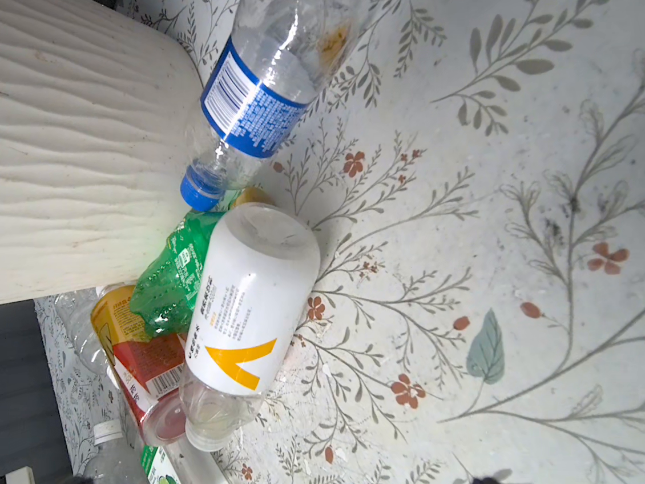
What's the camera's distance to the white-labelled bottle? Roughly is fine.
21 centimetres
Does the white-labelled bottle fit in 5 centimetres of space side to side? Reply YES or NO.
NO
